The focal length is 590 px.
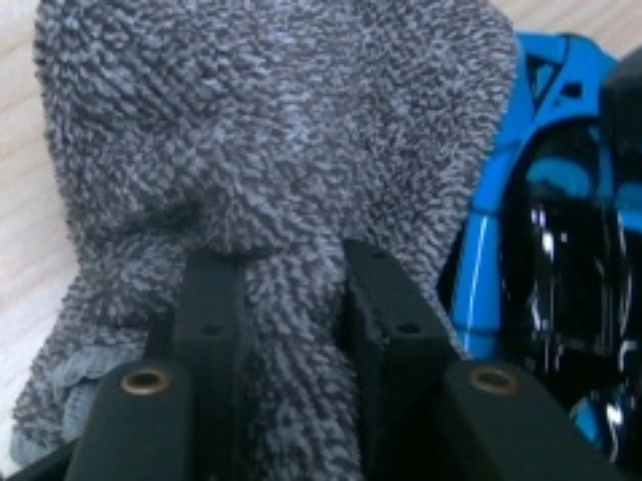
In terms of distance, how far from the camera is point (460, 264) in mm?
115

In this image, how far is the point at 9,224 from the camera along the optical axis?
116 mm

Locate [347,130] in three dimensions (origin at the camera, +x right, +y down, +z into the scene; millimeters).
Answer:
(4, -18, 97)

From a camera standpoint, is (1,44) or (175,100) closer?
(175,100)

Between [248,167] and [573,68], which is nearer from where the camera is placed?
[248,167]

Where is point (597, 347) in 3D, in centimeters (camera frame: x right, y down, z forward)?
(4.7, 1.9, 10.9)

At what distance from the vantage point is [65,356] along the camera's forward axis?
0.086 metres

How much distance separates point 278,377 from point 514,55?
85 mm

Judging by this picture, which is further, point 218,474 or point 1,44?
point 1,44

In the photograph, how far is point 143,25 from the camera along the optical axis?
0.280 feet

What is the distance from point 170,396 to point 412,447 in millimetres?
32

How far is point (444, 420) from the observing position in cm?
7.0

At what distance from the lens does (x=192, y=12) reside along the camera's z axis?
8.8 centimetres

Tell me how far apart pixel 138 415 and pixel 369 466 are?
1.24 inches

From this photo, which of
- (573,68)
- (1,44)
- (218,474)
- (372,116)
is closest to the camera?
(218,474)

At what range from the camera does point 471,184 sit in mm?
108

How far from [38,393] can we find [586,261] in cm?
9.9

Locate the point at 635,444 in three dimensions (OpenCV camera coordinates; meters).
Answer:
(0.051, 0.034, 0.104)

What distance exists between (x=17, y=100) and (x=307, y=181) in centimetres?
8.1

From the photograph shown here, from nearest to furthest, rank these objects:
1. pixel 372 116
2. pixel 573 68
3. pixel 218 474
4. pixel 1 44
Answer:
pixel 218 474 → pixel 372 116 → pixel 1 44 → pixel 573 68

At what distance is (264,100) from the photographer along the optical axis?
8.9cm

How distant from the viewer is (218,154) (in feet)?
0.280
